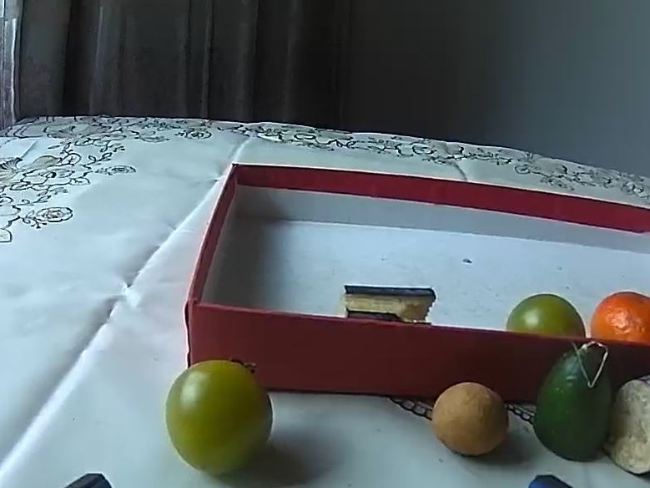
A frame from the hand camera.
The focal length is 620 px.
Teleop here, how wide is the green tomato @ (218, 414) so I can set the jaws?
About 3.3 centimeters across.
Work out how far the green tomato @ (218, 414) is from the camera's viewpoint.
Roughly 18.0 centimeters from the viewpoint.
